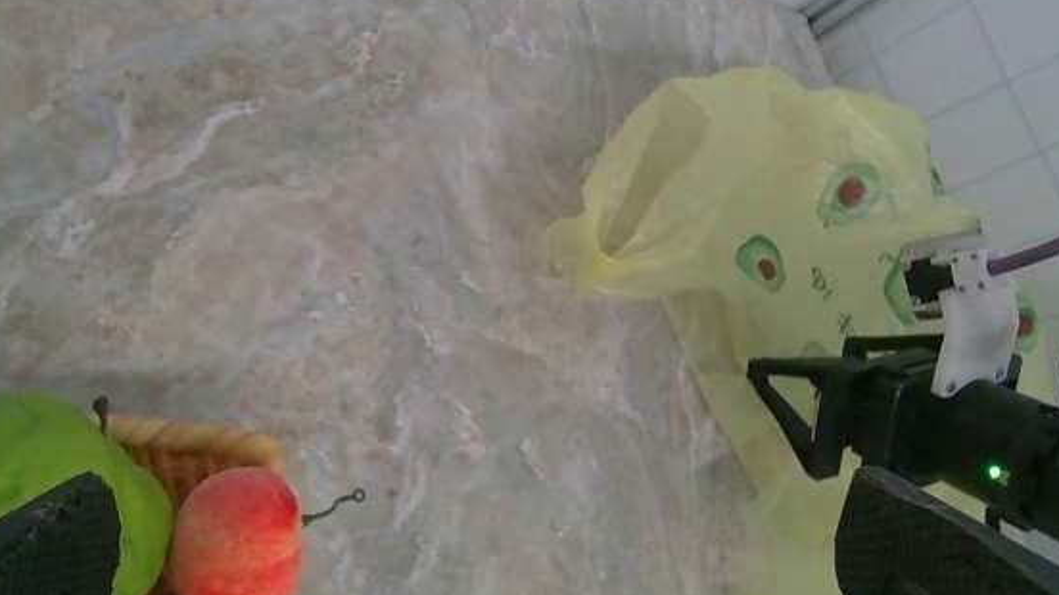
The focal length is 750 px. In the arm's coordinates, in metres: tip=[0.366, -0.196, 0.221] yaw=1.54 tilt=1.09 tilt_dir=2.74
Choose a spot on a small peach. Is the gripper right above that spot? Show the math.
Small peach: at (235, 540)
Where the gripper would land: (162, 590)
Offset right in the picture ≈ 0.014 m
Offset up in the picture ≈ 0.012 m
Picture right, in the arm's axes = (cos(yaw), sin(yaw)) = (cos(1.54), sin(1.54)) = (0.031, 1.000)
Picture up, in the arm's axes = (-sin(yaw), cos(yaw)) = (-1.000, 0.031)
Move = offset right × picture right + offset up × picture up = 0.014 × (0.031, 1.000) + 0.012 × (-1.000, 0.031) = (-0.012, 0.014) m
Goal = tip + move = (0.366, -0.196) + (-0.012, 0.014) = (0.354, -0.182) m
Length of the move = √((-0.012)² + 0.014²) = 0.018 m
Lined up (within 0.02 m)? 0.018 < 0.02, so yes
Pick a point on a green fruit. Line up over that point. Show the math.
Green fruit: at (0, 484)
Where the gripper would land: (162, 590)
Offset right in the picture ≈ -0.048 m
Offset up in the picture ≈ 0.020 m
Picture right, in the arm's axes = (cos(yaw), sin(yaw)) = (cos(1.54), sin(1.54)) = (0.031, 1.000)
Picture up, in the arm's axes = (-sin(yaw), cos(yaw)) = (-1.000, 0.031)
Move = offset right × picture right + offset up × picture up = -0.048 × (0.031, 1.000) + 0.020 × (-1.000, 0.031) = (-0.021, -0.047) m
Goal = tip + move = (0.366, -0.196) + (-0.021, -0.047) = (0.345, -0.243) m
Length of the move = √((-0.021)² + (-0.047)²) = 0.051 m
Lined up before moving (within 0.02 m)? 0.051 ≥ 0.02, so no
